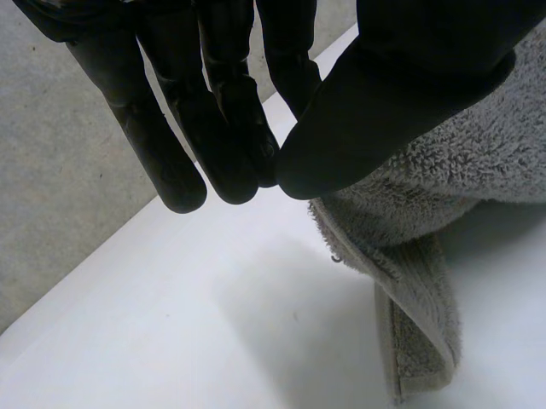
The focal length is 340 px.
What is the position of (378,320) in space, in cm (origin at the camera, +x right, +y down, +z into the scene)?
(6.7, 7.3, 21.5)

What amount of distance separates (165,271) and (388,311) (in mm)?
298

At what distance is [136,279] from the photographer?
1.475 feet

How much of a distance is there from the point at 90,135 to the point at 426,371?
639 mm

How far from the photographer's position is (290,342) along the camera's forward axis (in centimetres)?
24.0

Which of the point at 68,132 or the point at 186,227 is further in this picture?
the point at 68,132

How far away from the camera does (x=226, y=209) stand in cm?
45.5

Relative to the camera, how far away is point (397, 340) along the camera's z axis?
0.196 metres

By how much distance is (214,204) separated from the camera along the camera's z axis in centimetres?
48.7

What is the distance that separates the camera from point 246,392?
0.753 ft

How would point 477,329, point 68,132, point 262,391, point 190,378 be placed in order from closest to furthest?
point 477,329 < point 262,391 < point 190,378 < point 68,132

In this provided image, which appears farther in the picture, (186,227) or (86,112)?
(86,112)

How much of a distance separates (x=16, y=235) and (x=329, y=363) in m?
0.623

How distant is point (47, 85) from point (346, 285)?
59.8cm

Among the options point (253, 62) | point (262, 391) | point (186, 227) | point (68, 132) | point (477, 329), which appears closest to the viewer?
point (477, 329)

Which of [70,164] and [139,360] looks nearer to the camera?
[139,360]

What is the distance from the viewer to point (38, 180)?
587mm

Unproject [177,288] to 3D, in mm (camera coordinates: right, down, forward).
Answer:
(-108, 91, 375)

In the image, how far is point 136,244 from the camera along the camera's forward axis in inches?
21.60

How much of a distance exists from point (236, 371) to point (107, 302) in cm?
28.2

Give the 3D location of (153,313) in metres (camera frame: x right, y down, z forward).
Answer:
(-0.132, 0.117, 0.364)

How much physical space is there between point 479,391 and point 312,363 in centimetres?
9.4

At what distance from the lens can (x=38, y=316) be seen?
55.8 centimetres
